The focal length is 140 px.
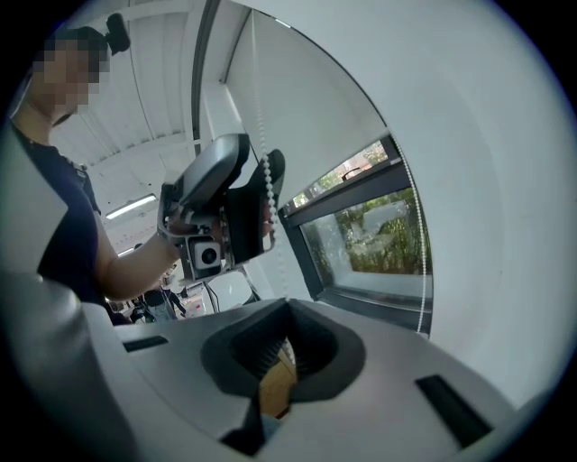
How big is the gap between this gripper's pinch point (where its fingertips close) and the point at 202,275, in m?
0.090

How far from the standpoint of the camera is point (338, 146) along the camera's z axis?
1.338 feet

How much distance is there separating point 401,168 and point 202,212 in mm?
475

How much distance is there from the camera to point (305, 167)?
57.0cm

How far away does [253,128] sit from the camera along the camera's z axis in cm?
75.1

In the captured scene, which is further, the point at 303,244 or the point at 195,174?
the point at 303,244

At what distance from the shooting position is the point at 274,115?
1.832 feet

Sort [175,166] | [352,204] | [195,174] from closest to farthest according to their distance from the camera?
1. [195,174]
2. [352,204]
3. [175,166]

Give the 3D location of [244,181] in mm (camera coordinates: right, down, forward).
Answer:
(-297, -329, 826)

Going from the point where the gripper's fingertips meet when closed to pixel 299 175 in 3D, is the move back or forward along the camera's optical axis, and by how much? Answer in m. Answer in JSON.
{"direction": "forward", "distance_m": 0.514}

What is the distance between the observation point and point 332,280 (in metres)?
1.005

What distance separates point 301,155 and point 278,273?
68.1 centimetres

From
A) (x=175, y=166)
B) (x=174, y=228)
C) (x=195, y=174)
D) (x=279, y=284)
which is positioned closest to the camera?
(x=195, y=174)

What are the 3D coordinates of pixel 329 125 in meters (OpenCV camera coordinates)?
(0.136, -0.374, 0.394)

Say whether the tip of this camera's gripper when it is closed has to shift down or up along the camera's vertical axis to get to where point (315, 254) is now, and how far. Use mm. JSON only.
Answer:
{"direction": "down", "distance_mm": 113}

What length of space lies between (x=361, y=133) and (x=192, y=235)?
1.594ft

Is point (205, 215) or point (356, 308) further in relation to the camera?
point (356, 308)

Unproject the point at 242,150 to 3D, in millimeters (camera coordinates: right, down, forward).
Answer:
(-31, -53, 77)

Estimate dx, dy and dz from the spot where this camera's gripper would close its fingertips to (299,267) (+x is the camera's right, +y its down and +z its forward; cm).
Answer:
(7.1, 18.9, 81.5)

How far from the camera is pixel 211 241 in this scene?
0.436 feet

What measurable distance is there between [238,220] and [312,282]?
0.922 m

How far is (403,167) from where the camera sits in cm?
29.7

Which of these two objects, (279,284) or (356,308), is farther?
(279,284)

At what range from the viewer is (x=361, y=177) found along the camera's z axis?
40.7 cm

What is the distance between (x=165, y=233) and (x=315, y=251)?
3.095ft

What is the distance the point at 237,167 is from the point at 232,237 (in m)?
0.079

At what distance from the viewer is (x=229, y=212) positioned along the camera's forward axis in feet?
0.435
